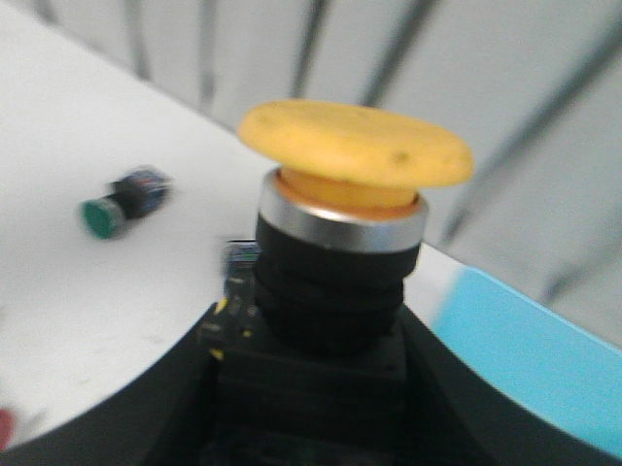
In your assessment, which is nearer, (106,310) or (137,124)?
(106,310)

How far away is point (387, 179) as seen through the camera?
0.074 m

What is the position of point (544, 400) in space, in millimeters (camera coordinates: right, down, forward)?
(197, 149, 401)

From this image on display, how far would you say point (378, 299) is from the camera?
84 millimetres

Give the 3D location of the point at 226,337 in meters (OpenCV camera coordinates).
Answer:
(-0.015, 0.021, 0.086)

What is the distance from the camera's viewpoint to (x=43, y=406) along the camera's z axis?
0.332 metres

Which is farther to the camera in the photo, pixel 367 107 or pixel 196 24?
pixel 196 24

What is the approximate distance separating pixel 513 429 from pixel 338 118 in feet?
0.183

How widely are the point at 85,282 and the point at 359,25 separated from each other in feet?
1.013

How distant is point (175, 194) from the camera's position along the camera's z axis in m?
0.490

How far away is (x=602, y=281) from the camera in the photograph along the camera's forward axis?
1.453 ft

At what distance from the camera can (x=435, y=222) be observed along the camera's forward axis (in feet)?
1.635

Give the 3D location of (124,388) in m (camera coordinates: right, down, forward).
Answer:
(-0.028, 0.026, 0.075)

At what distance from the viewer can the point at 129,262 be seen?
1.393 ft

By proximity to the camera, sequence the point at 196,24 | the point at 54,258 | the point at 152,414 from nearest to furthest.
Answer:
the point at 152,414, the point at 54,258, the point at 196,24

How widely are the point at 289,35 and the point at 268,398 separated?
0.408 metres

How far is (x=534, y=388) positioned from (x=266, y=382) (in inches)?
15.30

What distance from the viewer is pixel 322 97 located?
45.5 cm

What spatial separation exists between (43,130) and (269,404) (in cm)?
50.8

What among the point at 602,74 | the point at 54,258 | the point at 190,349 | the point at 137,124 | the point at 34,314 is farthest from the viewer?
the point at 137,124

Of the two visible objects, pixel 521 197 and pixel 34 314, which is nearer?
pixel 34 314

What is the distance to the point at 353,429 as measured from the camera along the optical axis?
8.4cm

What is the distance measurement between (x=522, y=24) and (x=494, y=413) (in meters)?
0.329
